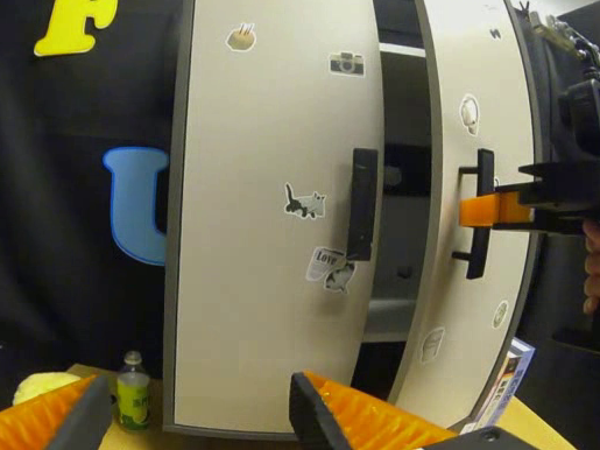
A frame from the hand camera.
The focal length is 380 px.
Find the distance between point (x=238, y=27) and the camera. (in metres) Tell me briefly.
It's roughly 0.429 metres from the lens.
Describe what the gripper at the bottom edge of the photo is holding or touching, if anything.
The gripper at the bottom edge isn't holding anything between its fingers.
What is the distance between the camera and the small bottle at pixel (x=133, y=389), in metres? Tell me briefly.
Around 0.595 metres.
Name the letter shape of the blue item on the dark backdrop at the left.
A letter U
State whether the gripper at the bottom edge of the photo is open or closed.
Open
What's the camera depth reading for point (x=98, y=67), in metres? Tell me briefly.
The camera is 0.742 metres from point (x=98, y=67).
